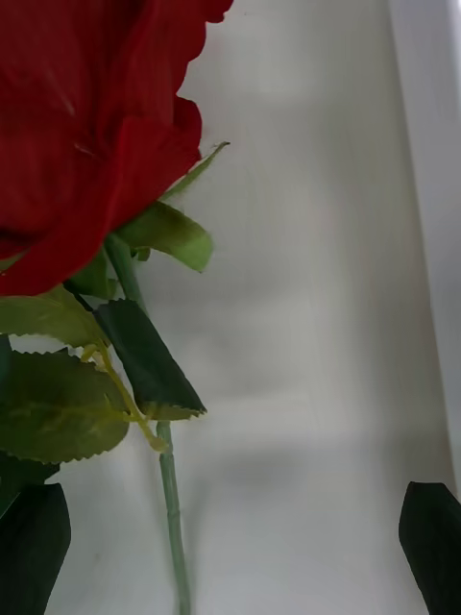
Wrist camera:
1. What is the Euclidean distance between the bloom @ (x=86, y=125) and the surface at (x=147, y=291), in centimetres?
7.5
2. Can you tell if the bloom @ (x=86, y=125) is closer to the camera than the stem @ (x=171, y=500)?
yes
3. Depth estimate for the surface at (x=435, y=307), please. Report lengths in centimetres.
14.3
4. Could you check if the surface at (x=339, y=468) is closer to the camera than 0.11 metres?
no
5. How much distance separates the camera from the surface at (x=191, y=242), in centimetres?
8.4
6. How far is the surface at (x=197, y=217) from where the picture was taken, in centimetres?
13.1
